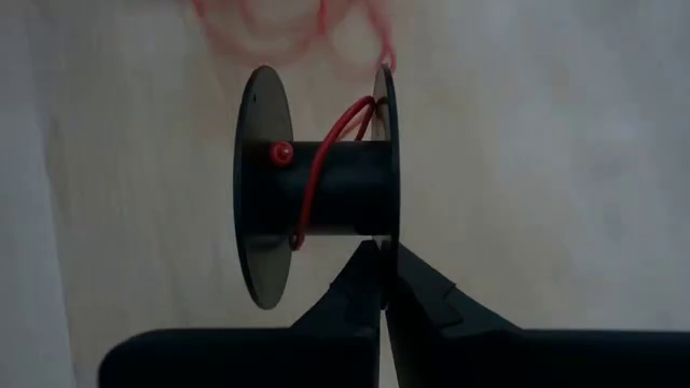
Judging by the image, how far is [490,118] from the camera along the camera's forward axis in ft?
0.63

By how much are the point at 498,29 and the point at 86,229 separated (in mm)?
242

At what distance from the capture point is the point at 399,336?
8.0cm

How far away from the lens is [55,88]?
6.81 inches

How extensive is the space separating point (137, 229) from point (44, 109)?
0.08 m

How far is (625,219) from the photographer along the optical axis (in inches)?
7.28

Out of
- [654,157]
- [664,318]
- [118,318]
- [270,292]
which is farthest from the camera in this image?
[654,157]

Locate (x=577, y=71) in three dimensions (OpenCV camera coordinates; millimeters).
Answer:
(135, -73, 204)

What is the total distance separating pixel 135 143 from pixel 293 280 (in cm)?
10.3

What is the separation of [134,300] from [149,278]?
0.43 inches

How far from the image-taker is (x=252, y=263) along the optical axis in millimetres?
87

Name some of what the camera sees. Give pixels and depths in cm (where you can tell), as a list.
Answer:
- red wire (318, 162)
- spool (322, 184): 9.4 cm

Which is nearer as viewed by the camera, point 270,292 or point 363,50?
point 270,292

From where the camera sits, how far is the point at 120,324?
0.496ft

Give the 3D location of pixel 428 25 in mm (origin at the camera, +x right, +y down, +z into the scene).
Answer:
(47, -99, 202)

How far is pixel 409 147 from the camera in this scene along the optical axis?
0.600ft

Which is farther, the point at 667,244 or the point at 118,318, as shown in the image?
the point at 667,244

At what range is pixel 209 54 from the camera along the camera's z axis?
0.18 m
